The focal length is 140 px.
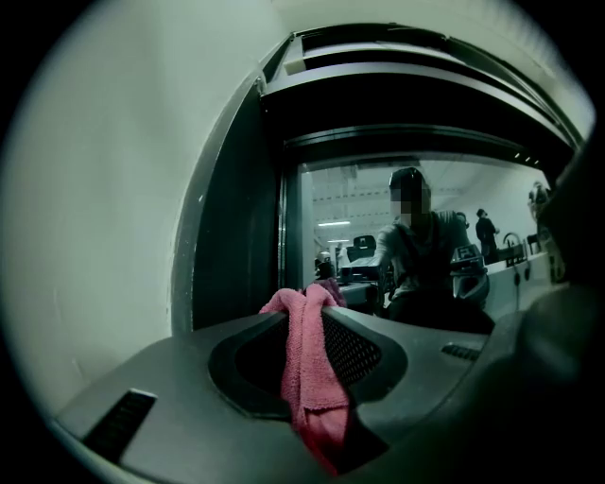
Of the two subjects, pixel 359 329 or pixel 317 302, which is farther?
pixel 317 302

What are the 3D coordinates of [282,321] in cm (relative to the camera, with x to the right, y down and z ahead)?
(-1.4, 5.2, 8.3)

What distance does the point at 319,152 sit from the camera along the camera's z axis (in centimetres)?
21.8

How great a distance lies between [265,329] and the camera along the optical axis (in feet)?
0.218

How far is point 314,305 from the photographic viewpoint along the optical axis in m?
0.093

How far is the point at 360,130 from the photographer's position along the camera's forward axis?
0.177m

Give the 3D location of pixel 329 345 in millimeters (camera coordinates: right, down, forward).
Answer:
(17, 71, 83)

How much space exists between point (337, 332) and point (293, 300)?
1.45 inches

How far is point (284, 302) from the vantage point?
0.096m

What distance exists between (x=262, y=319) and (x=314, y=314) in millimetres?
35

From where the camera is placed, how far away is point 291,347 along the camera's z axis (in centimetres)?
8.5

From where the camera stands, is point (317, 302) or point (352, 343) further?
point (317, 302)

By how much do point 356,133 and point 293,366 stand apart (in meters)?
0.285

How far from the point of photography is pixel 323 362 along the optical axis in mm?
81

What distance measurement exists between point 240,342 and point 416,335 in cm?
7.3

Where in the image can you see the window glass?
(378, 236)

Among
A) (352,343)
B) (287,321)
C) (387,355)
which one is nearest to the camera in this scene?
(387,355)

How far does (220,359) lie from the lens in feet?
0.123
